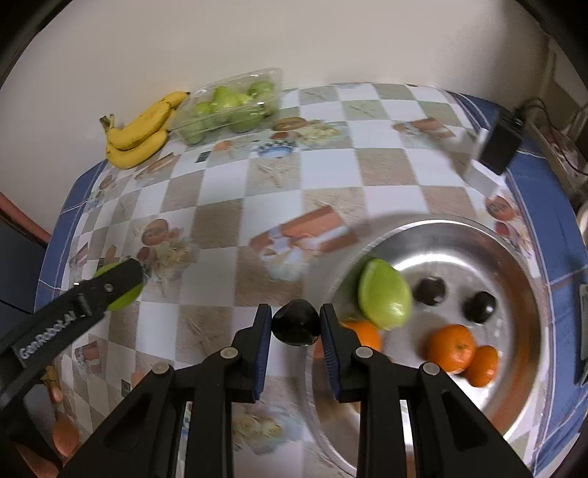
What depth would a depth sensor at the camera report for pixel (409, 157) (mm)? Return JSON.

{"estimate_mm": 230}

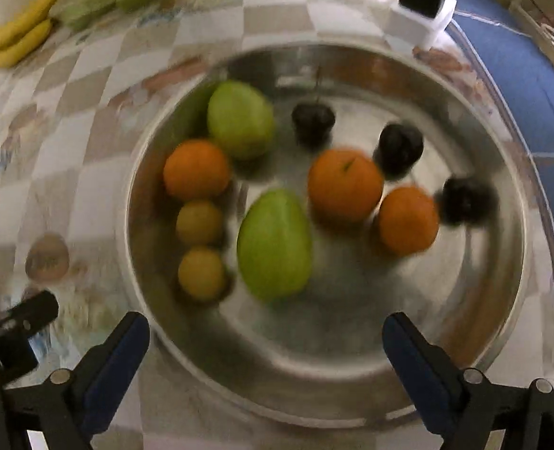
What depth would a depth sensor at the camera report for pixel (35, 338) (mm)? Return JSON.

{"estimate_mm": 144}

